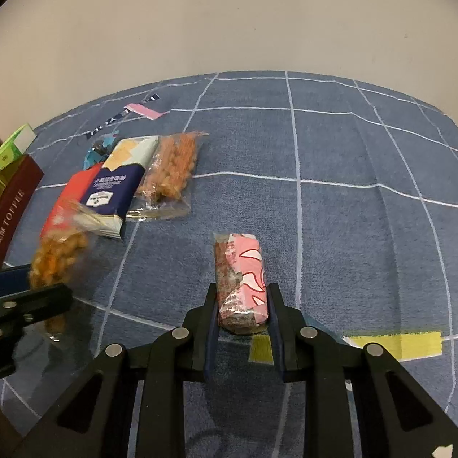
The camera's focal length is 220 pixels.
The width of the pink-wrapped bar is 2.4 cm.
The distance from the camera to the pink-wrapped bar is 10.6 cm.
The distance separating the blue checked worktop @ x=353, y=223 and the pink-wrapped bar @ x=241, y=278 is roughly 9.8 cm.
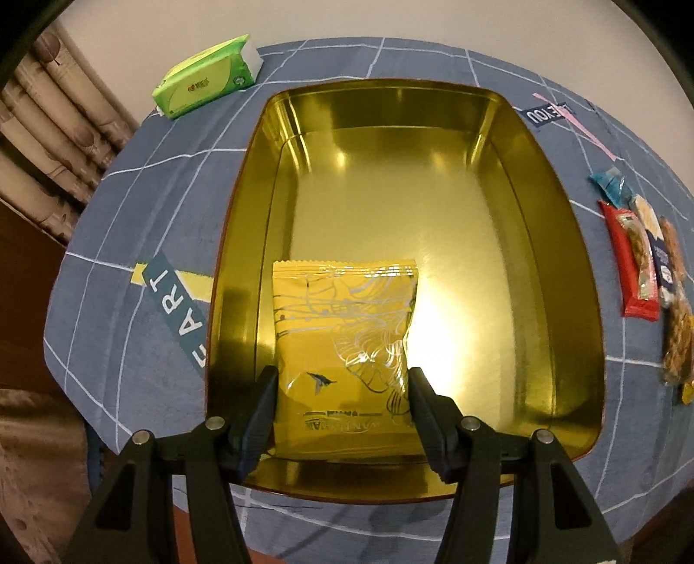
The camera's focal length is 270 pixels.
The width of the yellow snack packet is 5.1 cm.
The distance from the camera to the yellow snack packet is 10.2 cm.
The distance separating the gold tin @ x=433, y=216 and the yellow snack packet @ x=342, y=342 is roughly 10.5 cm.
